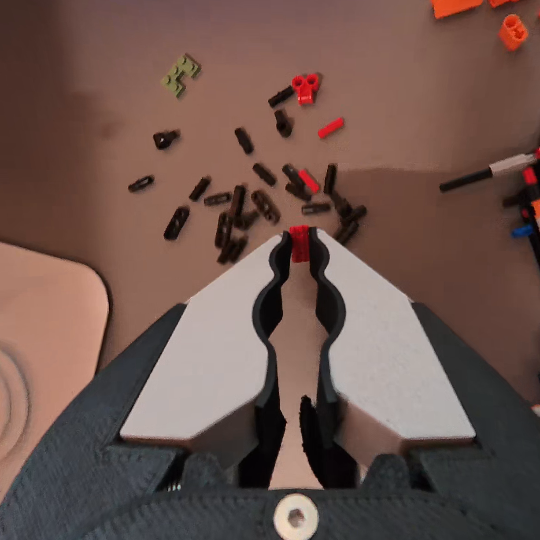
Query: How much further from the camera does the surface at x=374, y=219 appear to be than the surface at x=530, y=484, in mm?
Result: 145
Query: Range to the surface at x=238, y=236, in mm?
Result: 223
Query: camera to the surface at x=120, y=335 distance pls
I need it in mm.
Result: 246
